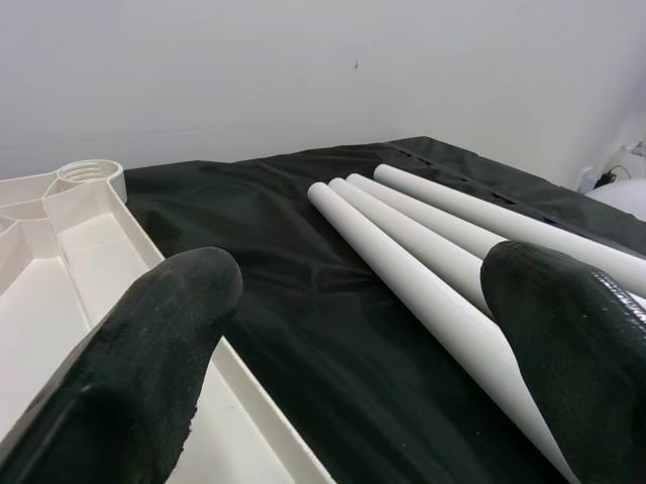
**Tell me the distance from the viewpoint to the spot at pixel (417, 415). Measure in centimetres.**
about 22.6 cm

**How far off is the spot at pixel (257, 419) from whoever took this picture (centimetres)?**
about 19.2 cm

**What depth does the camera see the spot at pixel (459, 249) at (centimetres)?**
about 35.7 cm

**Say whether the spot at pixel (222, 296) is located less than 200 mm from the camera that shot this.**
yes

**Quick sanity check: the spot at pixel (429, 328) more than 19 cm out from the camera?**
yes

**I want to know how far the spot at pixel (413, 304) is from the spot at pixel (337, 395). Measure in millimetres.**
about 98 mm

